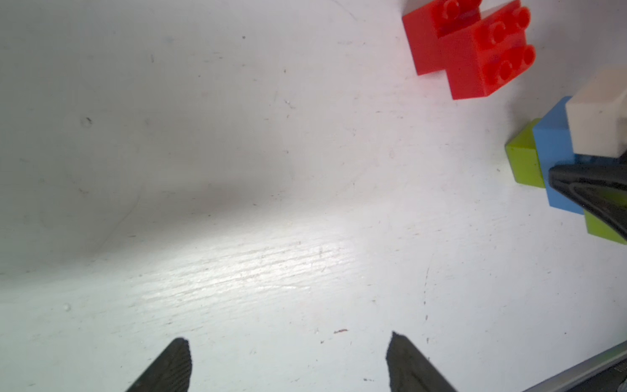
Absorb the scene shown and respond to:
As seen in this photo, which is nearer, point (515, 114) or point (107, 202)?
point (107, 202)

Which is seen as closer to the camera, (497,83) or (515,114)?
(497,83)

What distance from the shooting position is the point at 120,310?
126 mm

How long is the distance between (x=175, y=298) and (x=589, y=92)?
0.232 m

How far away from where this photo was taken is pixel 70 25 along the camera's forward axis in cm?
9.9

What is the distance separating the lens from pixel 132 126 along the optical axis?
0.114 m

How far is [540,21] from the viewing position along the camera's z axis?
0.639 ft

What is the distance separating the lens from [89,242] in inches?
4.55

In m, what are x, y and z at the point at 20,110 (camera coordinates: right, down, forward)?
(-0.111, -0.030, 0.098)

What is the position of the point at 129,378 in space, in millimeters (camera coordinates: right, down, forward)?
(-91, 84, 134)

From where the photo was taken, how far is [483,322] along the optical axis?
238 mm

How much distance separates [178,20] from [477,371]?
31.1cm

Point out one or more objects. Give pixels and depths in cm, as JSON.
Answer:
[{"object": "white table", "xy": [198, 161], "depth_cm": 12.7}, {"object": "cream-white brick", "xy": [613, 108], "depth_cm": 14.8}, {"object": "blue brick", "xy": [556, 151], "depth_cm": 18.0}]

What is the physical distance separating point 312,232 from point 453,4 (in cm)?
12.5

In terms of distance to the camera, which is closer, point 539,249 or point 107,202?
point 107,202

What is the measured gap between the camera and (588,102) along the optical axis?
0.154 metres

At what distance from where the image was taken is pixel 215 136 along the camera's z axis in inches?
5.03
